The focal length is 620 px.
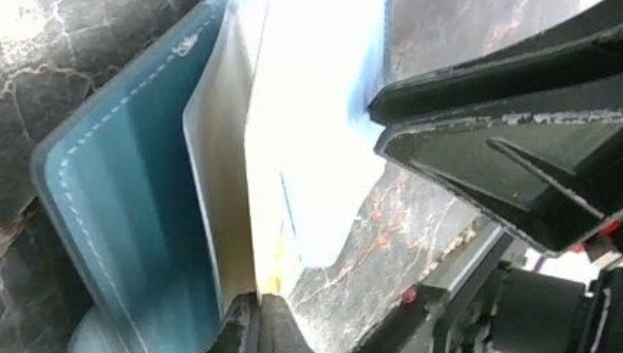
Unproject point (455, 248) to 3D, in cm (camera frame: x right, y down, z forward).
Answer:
(9.0, 4.6, 39.4)

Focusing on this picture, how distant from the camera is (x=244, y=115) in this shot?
0.15 meters

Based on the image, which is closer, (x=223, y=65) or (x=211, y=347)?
(x=211, y=347)

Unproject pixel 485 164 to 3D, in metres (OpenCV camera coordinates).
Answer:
(0.058, -0.004, 0.216)

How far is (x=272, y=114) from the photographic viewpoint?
16.9 centimetres

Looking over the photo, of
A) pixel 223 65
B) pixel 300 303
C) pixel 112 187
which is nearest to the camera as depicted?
pixel 112 187

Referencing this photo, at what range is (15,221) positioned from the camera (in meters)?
0.12

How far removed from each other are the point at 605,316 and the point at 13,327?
1.232 ft

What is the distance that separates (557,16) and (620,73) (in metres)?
0.36

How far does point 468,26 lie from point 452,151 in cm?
14.6

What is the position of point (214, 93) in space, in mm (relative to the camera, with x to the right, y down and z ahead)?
(-22, -19, 143)

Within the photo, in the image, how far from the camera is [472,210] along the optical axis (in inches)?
15.86

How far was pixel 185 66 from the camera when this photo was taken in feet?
0.46

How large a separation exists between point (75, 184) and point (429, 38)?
0.690 ft

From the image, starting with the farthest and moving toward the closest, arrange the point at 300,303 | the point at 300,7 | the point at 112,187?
the point at 300,303 > the point at 300,7 > the point at 112,187

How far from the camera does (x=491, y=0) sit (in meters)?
0.36

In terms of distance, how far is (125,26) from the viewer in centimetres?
13.4

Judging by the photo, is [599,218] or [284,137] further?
[599,218]

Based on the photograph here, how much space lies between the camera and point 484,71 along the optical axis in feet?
0.72

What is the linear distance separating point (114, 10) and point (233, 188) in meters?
0.05

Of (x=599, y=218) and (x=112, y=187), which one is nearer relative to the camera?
(x=112, y=187)

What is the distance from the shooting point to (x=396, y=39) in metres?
0.26

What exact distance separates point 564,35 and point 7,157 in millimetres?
180
